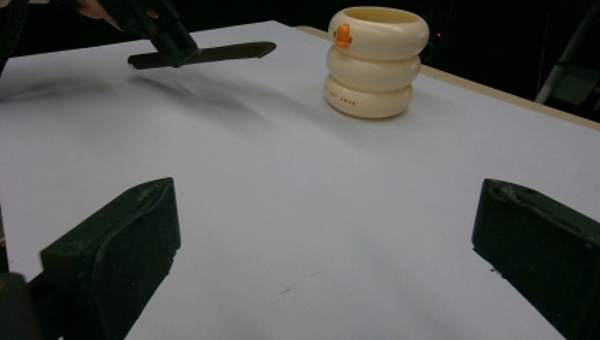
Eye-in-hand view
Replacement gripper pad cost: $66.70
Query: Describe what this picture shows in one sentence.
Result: A cream-colored, ringed cup-like container stands on a white surface, with dark gripper jaws in the foreground and another dark gripper at the upper left.
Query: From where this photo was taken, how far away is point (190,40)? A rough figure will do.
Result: 35 cm
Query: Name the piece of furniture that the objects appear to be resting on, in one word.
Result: Table
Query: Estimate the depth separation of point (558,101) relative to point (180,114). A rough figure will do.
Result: 104 cm
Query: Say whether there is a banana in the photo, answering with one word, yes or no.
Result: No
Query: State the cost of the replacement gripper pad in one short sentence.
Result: The replacement gripper pad costs $66.70.
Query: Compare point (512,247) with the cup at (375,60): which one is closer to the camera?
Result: point (512,247)
